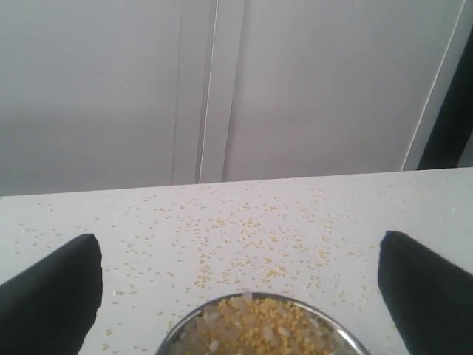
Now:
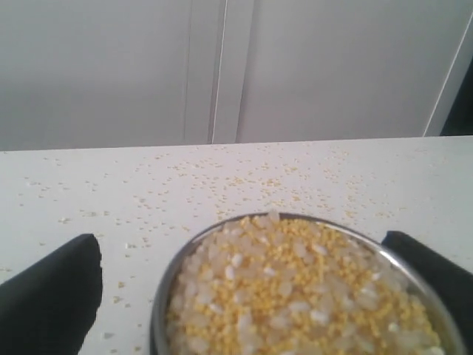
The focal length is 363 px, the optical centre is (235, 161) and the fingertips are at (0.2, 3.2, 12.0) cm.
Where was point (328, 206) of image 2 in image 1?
[303, 247]
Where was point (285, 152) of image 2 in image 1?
[265, 191]
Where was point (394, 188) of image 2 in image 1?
[365, 227]
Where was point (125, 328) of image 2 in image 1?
out of view
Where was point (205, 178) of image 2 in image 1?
[189, 220]
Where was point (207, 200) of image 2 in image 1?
[190, 243]
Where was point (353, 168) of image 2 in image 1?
[329, 206]
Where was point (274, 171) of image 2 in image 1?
[254, 211]
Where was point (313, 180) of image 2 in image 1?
[290, 219]
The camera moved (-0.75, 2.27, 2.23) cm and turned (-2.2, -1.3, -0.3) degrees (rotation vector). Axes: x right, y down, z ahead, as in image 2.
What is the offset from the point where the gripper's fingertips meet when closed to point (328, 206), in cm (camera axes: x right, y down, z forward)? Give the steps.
In image 1: (303, 247)
Lens distortion: small
Corrected for the turn = (303, 247) rotated by (2.2, 1.3, 0.3) degrees = (311, 233)
Parallax in y = 233 - 206 = 27 px
Pixels from centre = 233 - 161 = 72 px
Depth = (focal length × move down - pixels from centre × move ahead) / parallax = (363 × 2.27 - 72 × 2.23) / 27 = (824.01 - 160.56) / 27 = 663.45 / 27 = 24.6 cm
Right of the camera = (x - centre x) × depth / focal length = (328 - 235) × 24.6 / 363 = 6.3 cm
Down from the camera = (y - centre y) × depth / focal length = (206 - 161) × 24.6 / 363 = 3.0 cm
From the fingertips = (right, down, depth) - fingertips = (6.3, 3.0, 24.6) - (0.2, 3.2, 12.0) = (6.1, -0.2, 12.6) cm
Between the fingers? no
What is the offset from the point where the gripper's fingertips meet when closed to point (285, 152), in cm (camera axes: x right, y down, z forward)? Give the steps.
In image 1: (265, 191)
Lens distortion: small
Corrected for the turn = (265, 191) rotated by (2.2, 1.3, 0.3) degrees = (273, 177)
Parallax in y = 177 - 152 = 25 px
Pixels from centre = 177 - 161 = 16 px
Depth = (focal length × move down - pixels from centre × move ahead) / parallax = (363 × 2.27 - 16 × 2.23) / 25 = (824.01 - 35.68) / 25 = 788.33 / 25 = 31.5 cm
Right of the camera = (x - centre x) × depth / focal length = (285 - 235) × 31.5 / 363 = 4.3 cm
Down from the camera = (y - centre y) × depth / focal length = (152 - 161) × 31.5 / 363 = -0.8 cm
From the fingertips = (right, down, depth) - fingertips = (4.3, -0.8, 31.5) - (0.2, 3.2, 12.0) = (4.1, -4.0, 19.5) cm
Between the fingers? no
